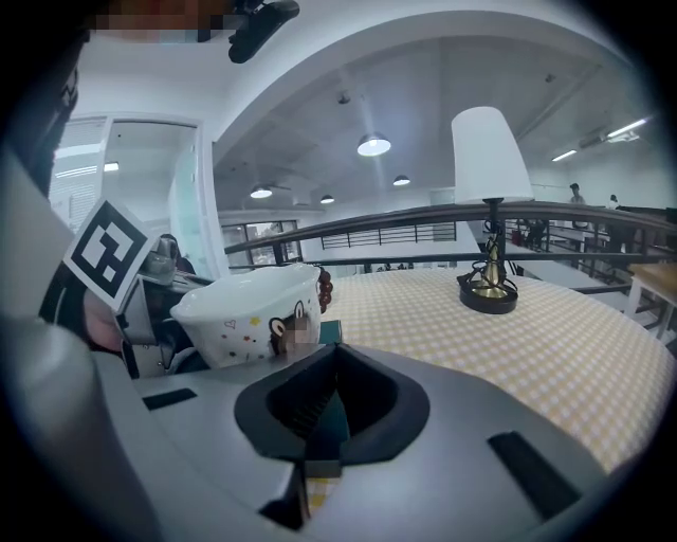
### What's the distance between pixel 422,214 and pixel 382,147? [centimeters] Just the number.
203.8

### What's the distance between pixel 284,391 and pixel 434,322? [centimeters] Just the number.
27.1

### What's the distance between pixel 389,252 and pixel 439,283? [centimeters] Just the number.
538.2

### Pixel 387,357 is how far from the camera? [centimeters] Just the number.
8.5

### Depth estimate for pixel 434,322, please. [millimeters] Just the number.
249

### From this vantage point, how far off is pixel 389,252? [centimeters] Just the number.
552.8

